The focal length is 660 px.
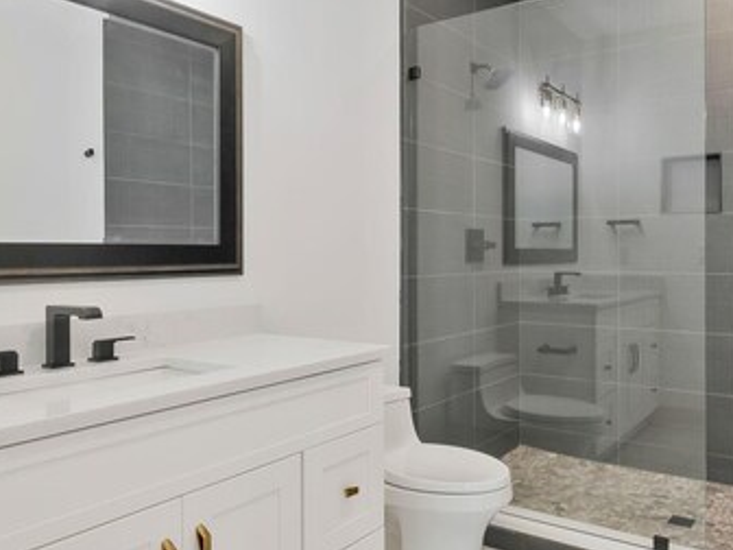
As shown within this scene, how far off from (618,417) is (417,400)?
32.7 inches

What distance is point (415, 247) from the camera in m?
2.82

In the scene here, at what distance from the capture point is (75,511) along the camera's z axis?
3.99ft

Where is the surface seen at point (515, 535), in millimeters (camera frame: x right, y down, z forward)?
(575, 984, 2459)

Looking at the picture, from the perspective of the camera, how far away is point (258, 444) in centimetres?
151

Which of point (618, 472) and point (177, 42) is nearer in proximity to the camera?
point (177, 42)

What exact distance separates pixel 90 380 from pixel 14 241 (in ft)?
1.19

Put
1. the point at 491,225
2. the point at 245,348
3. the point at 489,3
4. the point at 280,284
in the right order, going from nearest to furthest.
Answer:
the point at 245,348 < the point at 280,284 < the point at 491,225 < the point at 489,3

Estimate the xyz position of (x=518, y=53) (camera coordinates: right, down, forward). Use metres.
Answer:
(0.64, -0.93, 2.63)

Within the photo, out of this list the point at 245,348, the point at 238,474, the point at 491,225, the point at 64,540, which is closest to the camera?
the point at 64,540

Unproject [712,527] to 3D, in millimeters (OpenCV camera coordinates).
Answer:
(1397, 1021, 2492)

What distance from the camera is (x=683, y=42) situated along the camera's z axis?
2184 mm

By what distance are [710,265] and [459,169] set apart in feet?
4.29

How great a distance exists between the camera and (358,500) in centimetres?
178

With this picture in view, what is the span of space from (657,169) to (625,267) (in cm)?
39

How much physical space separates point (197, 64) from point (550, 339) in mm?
1688

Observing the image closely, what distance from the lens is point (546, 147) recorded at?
2579mm

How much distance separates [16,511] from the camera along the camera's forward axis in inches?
45.2

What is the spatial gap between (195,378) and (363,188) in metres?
1.27

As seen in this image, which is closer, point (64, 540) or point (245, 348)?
point (64, 540)

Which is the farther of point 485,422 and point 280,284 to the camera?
point 485,422

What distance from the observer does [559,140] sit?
2.54 metres

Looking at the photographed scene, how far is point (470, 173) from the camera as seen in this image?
2796 millimetres
